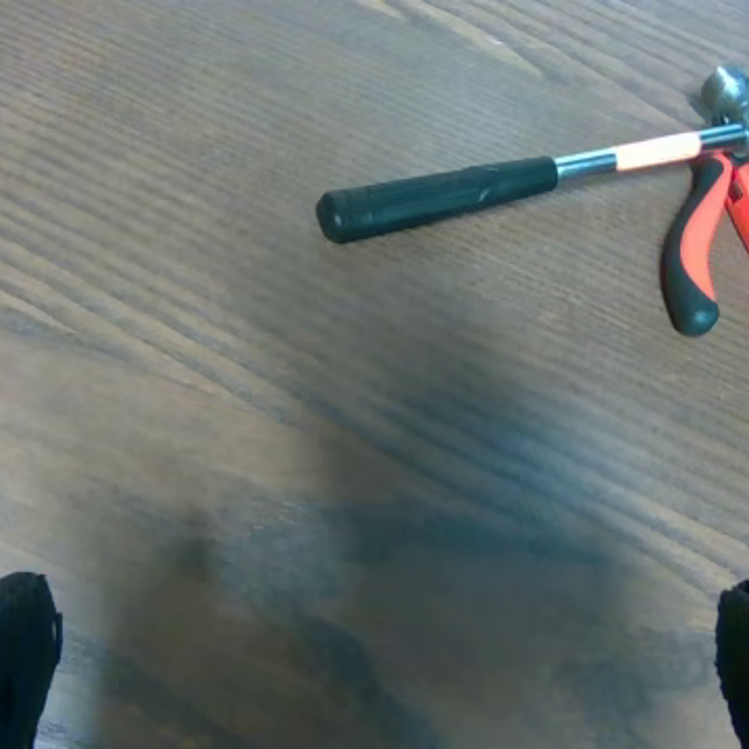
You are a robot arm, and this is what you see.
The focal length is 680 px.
whats the distance to the red-handled pliers from the gripper fingers
Answer: 21.9 centimeters
